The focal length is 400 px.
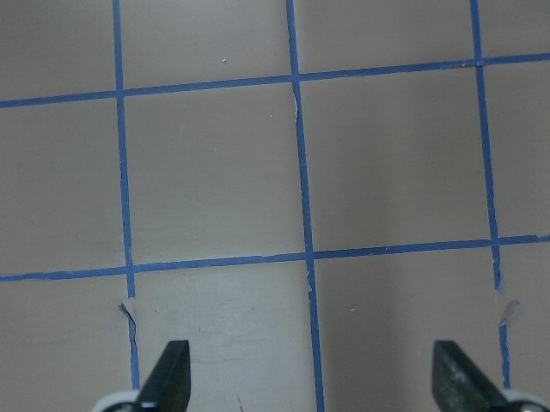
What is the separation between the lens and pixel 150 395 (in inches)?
4.39

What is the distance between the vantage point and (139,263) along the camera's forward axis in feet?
1.752

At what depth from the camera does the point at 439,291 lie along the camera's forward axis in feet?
1.704

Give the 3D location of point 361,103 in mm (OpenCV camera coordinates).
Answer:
(112, -139, 532)

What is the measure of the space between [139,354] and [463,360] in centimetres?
49.2

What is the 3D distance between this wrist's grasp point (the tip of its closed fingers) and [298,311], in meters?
0.373

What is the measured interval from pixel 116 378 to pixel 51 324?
0.378ft

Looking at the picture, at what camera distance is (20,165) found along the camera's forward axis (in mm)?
544

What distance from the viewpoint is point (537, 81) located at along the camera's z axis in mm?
525

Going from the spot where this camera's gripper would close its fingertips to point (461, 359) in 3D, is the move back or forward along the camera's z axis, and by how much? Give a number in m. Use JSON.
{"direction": "back", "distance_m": 0.033}

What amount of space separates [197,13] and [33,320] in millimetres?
473

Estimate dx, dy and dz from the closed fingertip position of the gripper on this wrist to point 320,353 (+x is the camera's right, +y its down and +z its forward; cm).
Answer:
(4.4, 13.3, 36.1)

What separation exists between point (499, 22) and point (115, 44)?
52.0 cm

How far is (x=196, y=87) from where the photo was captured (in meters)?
0.541

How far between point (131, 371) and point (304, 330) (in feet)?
0.773

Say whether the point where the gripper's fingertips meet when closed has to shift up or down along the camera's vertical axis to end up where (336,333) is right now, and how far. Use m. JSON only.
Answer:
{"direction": "down", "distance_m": 0.108}

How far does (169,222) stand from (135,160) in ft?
0.320

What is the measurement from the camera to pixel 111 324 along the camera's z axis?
1.746ft

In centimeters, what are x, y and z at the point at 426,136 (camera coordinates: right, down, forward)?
(19.8, -9.5, 52.7)

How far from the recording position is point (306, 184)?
1.739ft

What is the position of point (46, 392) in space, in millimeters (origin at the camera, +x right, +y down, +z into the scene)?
(-309, 248, 531)

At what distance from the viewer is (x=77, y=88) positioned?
54.6 cm
